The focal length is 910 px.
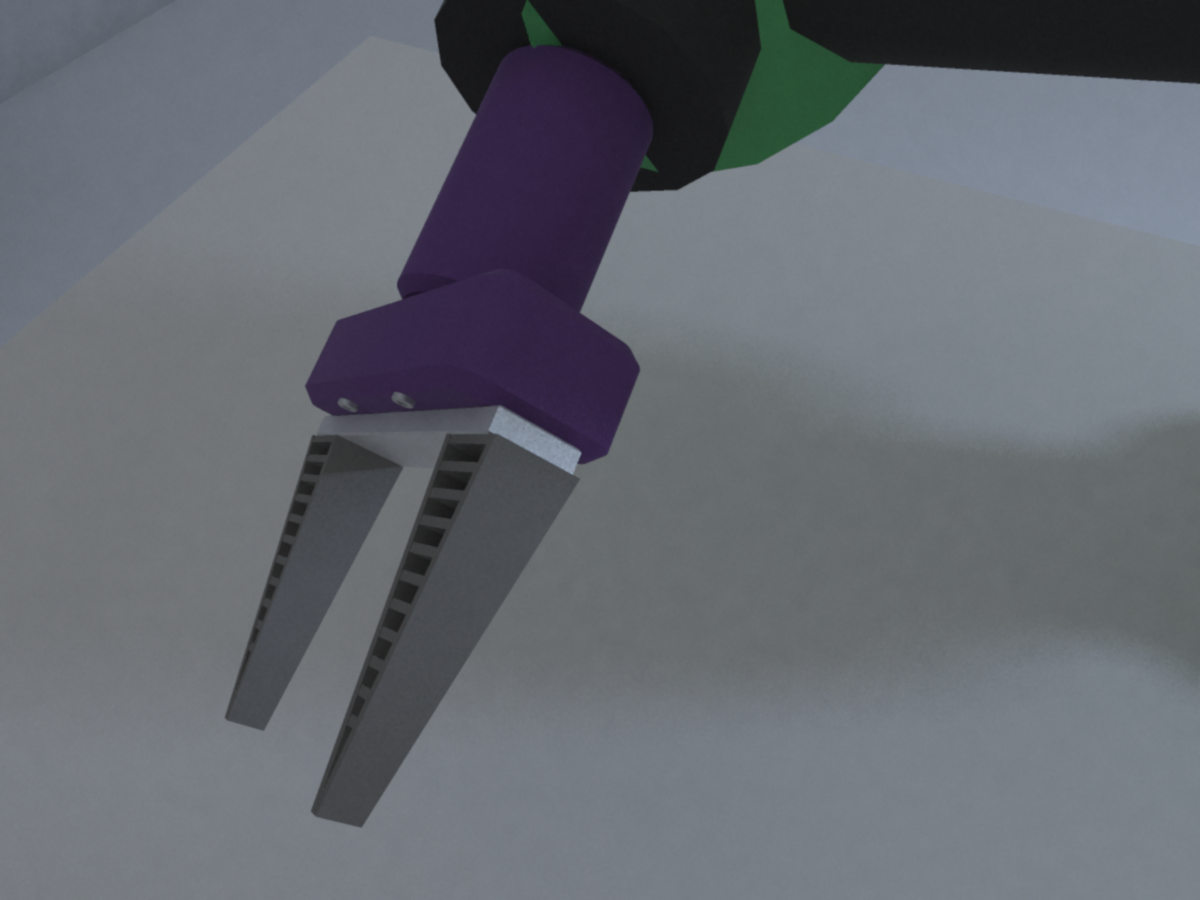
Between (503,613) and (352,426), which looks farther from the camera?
(503,613)

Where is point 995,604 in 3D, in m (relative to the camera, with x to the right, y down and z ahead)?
(0.154, 0.060, 0.355)

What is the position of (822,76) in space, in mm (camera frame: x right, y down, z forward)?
(60, -101, 245)

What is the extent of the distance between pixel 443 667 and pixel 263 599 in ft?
0.278

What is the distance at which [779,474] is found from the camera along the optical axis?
0.394 m

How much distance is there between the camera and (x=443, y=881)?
29.9 cm

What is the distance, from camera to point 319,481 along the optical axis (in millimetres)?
232

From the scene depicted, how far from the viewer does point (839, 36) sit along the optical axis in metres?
0.230

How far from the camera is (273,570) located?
0.235m

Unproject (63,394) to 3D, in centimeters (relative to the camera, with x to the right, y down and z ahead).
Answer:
(-25.4, -2.6, 43.0)

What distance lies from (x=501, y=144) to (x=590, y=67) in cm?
2.9

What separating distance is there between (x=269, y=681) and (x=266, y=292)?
29.5 cm

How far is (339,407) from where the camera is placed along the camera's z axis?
0.231 m

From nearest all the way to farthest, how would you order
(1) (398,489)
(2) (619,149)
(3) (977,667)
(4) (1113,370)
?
(2) (619,149)
(3) (977,667)
(1) (398,489)
(4) (1113,370)

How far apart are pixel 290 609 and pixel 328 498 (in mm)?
29

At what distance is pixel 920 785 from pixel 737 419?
17.0cm

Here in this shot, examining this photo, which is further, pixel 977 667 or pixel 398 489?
pixel 398 489

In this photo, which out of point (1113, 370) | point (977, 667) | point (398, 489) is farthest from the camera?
point (1113, 370)

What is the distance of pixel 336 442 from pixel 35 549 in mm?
225

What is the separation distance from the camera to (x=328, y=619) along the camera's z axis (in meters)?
0.357

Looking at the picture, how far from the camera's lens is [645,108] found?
0.225 meters

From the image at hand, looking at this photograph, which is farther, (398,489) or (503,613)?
(398,489)

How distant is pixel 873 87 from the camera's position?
1.818 m
